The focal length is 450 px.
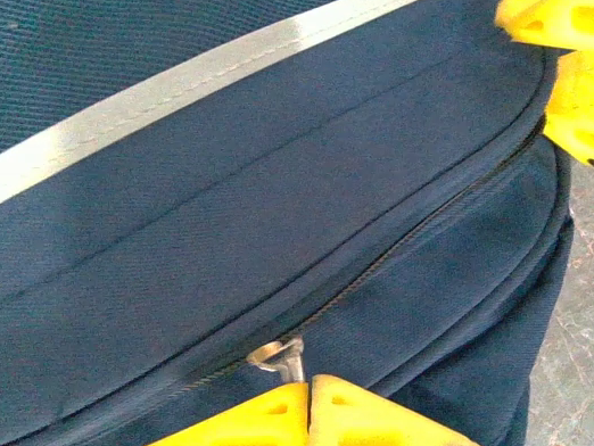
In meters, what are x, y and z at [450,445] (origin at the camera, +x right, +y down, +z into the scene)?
(0.022, 0.032, 0.062)

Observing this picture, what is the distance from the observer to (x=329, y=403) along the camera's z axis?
0.253 feet

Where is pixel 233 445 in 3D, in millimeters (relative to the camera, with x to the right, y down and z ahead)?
(-10, 36, 72)

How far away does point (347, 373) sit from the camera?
139mm

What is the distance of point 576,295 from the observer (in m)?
0.251

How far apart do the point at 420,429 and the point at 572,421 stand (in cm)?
20.9

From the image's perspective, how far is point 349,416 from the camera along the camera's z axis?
0.236ft

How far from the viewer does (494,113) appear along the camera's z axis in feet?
0.448

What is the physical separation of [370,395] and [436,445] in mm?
19

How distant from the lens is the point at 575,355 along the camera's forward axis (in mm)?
236

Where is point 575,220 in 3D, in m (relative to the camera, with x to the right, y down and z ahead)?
(0.173, -0.002, 0.272)

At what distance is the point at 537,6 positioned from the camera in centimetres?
11.2

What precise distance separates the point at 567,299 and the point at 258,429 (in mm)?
240

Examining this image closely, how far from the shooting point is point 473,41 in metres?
0.136

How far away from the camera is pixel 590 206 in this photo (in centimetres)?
27.8
